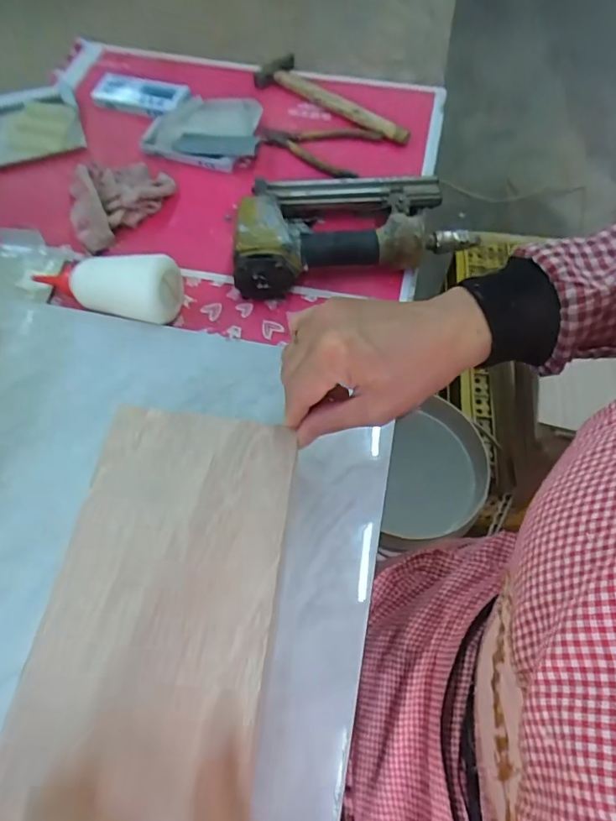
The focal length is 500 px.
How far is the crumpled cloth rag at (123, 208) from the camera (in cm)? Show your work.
Endpoints: (70, 190), (176, 190)
Actual span: about 12.4 cm
Apparent span = 176 - 70 = 106 px
Depth = focal length * actual span / apparent span = 500 * 12.4 / 106 = 58.5 cm
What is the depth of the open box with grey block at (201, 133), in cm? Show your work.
Endpoints: (146, 130), (259, 143)
Actual span: about 14.8 cm
Apparent span = sqrt((259 - 146)^2 + (143 - 130)^2) = 114 px
Depth = focal length * actual span / apparent span = 500 * 14.8 / 114 = 64.9 cm
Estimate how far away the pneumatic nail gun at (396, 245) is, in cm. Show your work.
Endpoints: (234, 240), (478, 236)
Actual span: about 26.1 cm
Apparent span = sqrt((478 - 234)^2 + (240 - 236)^2) = 244 px
Depth = focal length * actual span / apparent span = 500 * 26.1 / 244 = 53.5 cm
